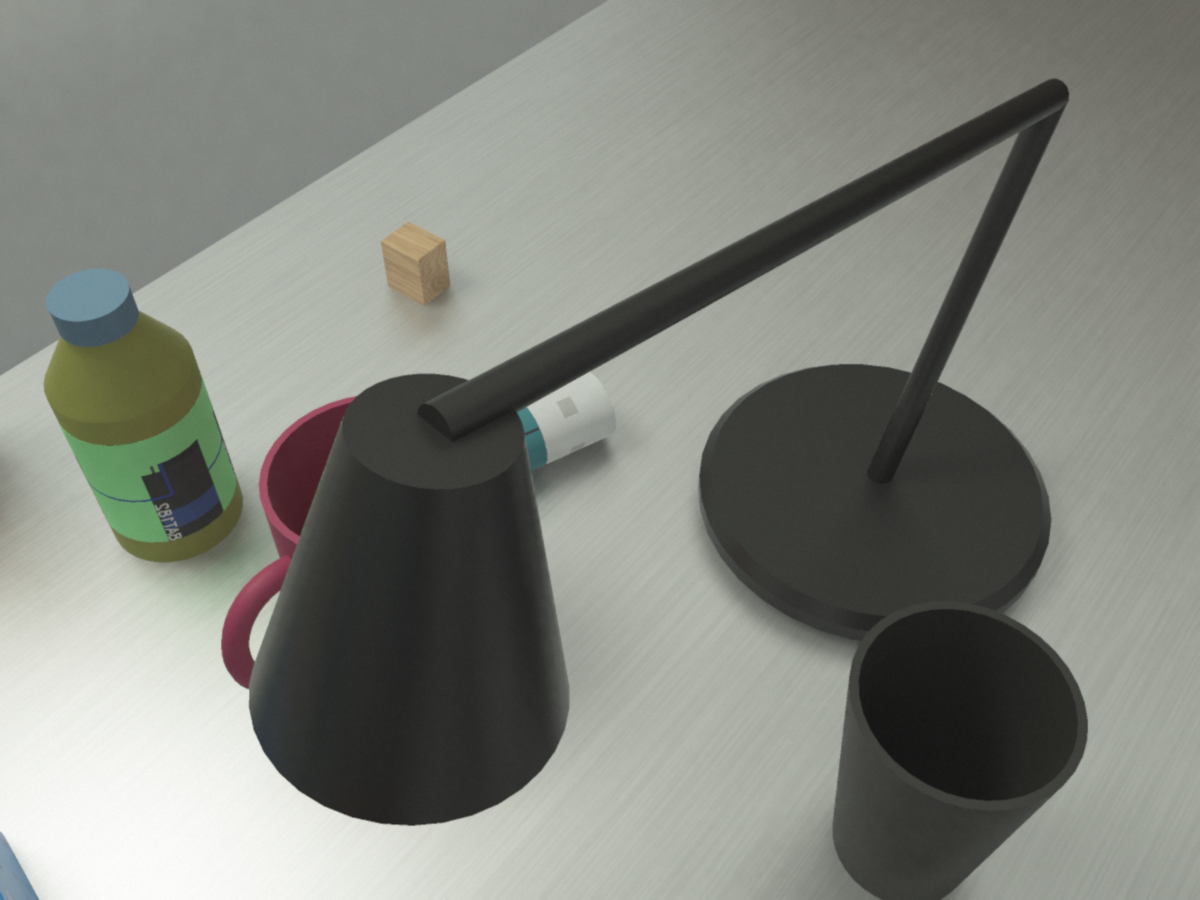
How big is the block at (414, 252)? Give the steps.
Real span ~ 4.4 cm
Opposite edges: (409, 222), (423, 305)
Apparent span = sqrt((423 - 409)**2 + (305 - 222)**2) = 84 px
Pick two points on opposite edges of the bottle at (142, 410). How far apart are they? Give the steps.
Real span ~ 5.7 cm
Opposite edges: (70, 446), (203, 381)
Apparent span = sqrt((203 - 70)**2 + (446 - 381)**2) = 148 px
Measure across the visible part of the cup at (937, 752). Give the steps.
Real span ~ 6.9 cm
Opposite edges: (842, 742), (1076, 768)
Apparent span = sqrt((1076 - 842)**2 + (768 - 742)**2) = 235 px
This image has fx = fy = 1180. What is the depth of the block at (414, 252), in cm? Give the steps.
Depth = focal length * real span / apparent span = 1180 * 4.4 / 84 = 61.8 cm
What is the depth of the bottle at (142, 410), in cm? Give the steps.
Depth = focal length * real span / apparent span = 1180 * 5.7 / 148 = 45.4 cm
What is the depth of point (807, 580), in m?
0.499
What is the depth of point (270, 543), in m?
0.532
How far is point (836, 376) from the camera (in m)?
0.579
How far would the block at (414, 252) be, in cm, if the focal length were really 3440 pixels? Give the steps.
Depth = focal length * real span / apparent span = 3440 * 4.4 / 84 = 180.2 cm
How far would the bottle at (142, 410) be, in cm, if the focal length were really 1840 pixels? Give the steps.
Depth = focal length * real span / apparent span = 1840 * 5.7 / 148 = 70.9 cm
